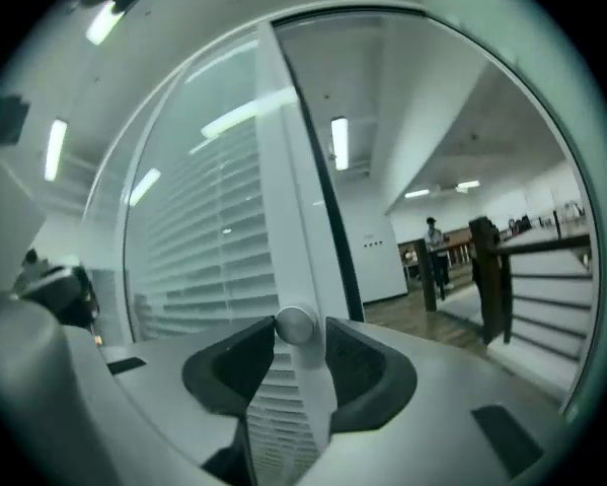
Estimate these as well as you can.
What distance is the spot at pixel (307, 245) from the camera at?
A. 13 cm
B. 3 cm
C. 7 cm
A. 13 cm
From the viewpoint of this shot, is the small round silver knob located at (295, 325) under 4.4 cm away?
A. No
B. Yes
A. No
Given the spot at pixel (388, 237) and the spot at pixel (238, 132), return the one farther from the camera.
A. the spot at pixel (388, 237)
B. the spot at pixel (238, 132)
A. the spot at pixel (388, 237)
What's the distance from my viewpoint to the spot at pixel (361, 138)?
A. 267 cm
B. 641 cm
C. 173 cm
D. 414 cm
A. 267 cm
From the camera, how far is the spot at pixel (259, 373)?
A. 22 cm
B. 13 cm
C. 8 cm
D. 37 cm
C. 8 cm
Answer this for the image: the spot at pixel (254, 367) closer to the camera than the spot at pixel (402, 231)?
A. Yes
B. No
A. Yes
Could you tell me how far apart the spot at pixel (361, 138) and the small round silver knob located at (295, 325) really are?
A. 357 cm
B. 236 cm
A. 357 cm
